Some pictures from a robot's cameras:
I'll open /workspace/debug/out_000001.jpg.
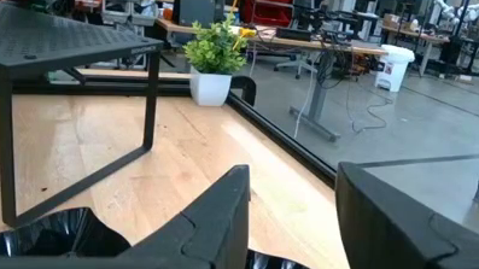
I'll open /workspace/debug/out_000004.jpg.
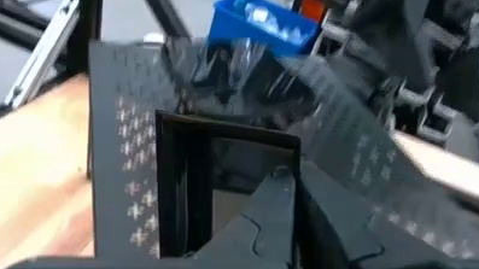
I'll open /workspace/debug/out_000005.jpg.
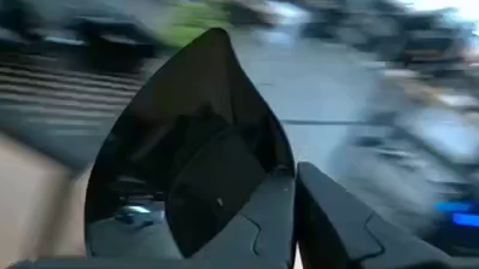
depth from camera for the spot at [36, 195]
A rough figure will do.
about 0.4 meters
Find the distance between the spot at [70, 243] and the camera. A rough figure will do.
about 0.4 meters
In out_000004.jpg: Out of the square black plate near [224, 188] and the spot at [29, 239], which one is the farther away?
the spot at [29, 239]
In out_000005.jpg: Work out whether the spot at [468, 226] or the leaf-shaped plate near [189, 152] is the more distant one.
the spot at [468, 226]
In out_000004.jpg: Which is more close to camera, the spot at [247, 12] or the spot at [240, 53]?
the spot at [240, 53]
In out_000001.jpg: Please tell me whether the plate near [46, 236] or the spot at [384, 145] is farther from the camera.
the spot at [384, 145]
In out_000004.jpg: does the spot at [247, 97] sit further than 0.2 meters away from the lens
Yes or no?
yes
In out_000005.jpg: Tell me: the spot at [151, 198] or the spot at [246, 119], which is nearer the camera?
the spot at [246, 119]
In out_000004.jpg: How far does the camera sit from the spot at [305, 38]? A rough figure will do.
about 2.1 meters
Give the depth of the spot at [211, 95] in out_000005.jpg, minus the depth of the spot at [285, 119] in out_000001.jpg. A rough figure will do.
-3.2 meters
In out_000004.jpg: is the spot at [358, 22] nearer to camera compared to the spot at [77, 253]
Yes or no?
yes
